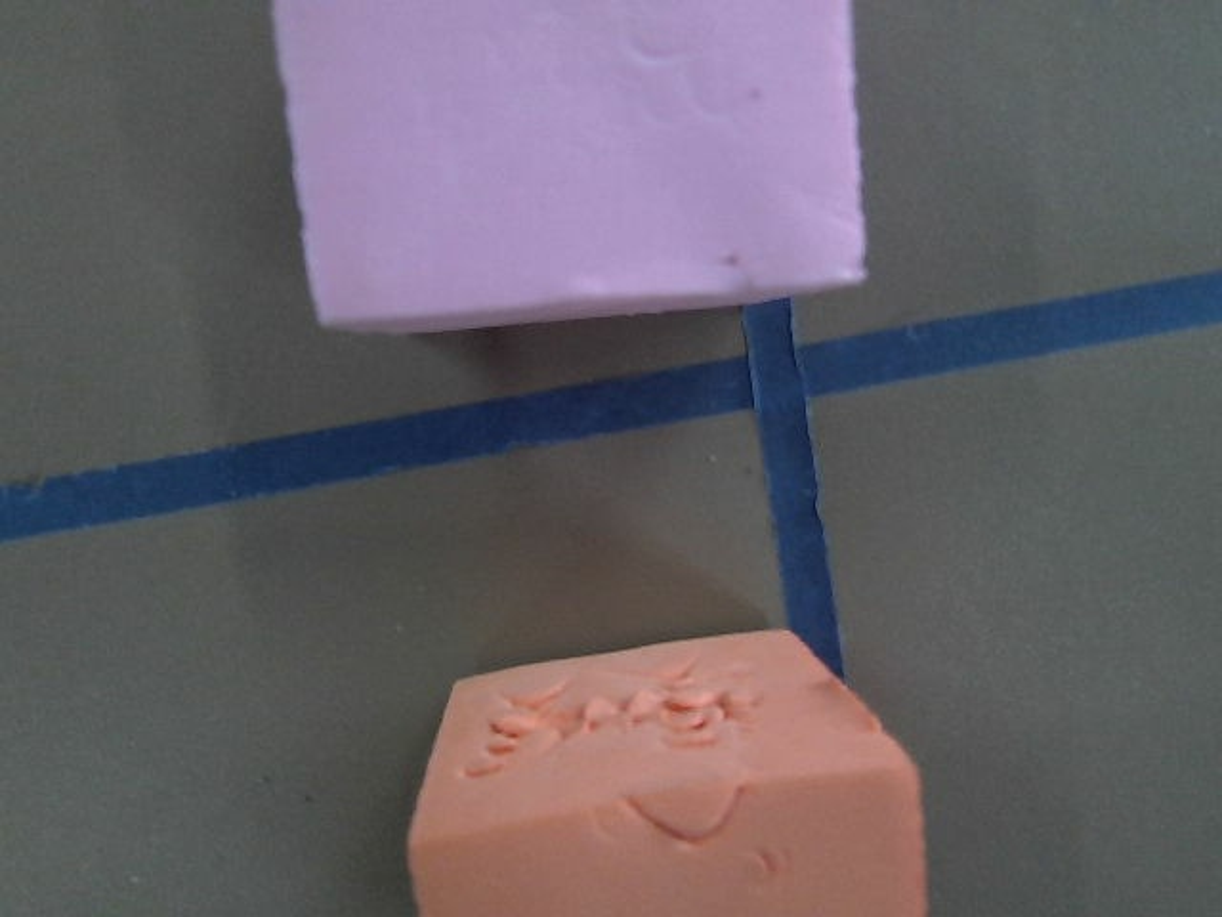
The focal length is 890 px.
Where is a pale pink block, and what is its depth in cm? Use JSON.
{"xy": [564, 153], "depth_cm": 9.5}
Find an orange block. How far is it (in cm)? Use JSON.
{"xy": [669, 803], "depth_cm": 10.4}
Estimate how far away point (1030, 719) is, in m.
0.17
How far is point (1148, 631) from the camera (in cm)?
17.2
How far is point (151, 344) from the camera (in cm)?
14.9
